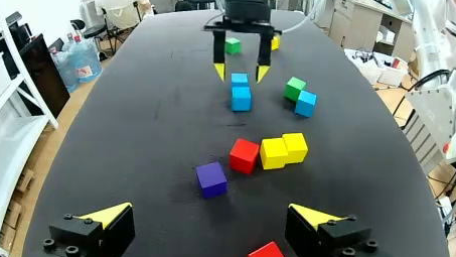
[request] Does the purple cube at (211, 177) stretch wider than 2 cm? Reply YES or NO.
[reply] YES
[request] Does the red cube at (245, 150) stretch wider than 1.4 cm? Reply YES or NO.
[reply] YES
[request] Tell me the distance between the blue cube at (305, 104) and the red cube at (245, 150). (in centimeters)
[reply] Taking depth into account, the blue cube at (305, 104) and the red cube at (245, 150) are 14.8 cm apart.
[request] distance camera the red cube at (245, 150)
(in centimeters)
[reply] Looking through the camera, the red cube at (245, 150) is about 27.0 cm away.
